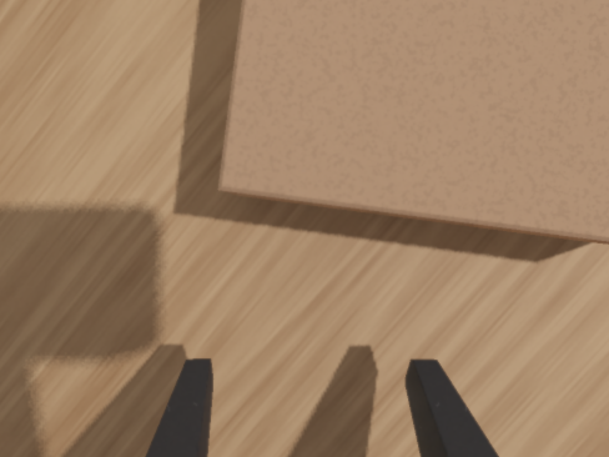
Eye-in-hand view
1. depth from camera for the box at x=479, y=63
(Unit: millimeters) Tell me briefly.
About 95 millimeters from the camera.
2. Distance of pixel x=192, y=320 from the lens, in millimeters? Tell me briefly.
Approximately 136 millimeters.
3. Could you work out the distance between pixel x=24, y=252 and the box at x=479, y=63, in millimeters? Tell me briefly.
roughly 127 millimeters
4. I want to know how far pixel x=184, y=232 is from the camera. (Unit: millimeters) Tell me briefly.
Looks like 135 millimeters.
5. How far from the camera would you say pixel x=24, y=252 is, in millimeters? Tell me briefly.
134 millimeters or so.
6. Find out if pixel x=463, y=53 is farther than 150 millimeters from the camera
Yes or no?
No.
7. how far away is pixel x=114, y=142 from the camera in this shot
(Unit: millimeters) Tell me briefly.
Somewhere near 134 millimeters.
